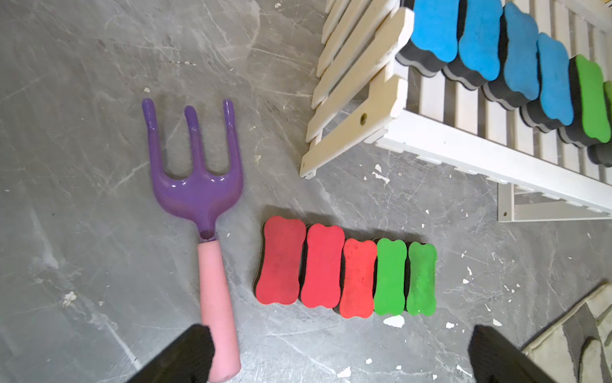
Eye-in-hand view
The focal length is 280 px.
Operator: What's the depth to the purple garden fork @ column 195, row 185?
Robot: 25.2 cm
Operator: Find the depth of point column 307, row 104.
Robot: 29.9 cm
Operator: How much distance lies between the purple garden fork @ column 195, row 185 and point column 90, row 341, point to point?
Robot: 13.0 cm
